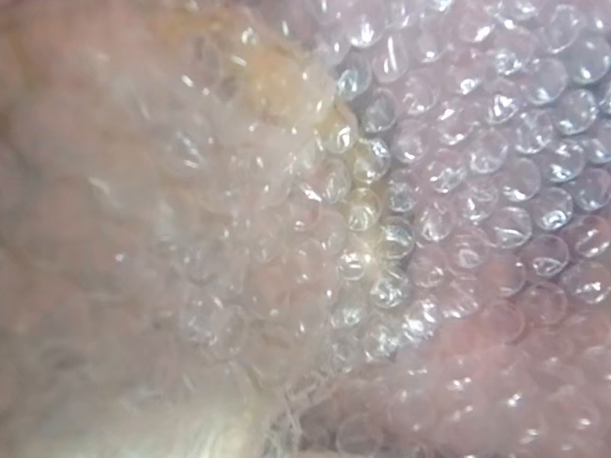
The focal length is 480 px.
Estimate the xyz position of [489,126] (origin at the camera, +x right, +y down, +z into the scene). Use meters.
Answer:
(0.048, -0.025, 0.128)

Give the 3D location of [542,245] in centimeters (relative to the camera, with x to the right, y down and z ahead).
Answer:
(6.5, 0.4, 13.5)

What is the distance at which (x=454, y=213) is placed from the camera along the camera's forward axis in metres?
0.132

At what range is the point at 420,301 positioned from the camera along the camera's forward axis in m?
0.135

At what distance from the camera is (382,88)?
0.117 meters

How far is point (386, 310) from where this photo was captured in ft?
0.436

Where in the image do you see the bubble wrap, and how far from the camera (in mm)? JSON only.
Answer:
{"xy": [447, 124], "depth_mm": 125}

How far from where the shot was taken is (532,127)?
0.429 ft

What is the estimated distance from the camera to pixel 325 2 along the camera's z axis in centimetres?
10.6

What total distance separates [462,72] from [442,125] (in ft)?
0.043

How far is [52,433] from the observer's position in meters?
0.092

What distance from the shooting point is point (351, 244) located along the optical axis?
0.125 m

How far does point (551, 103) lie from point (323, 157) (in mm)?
64
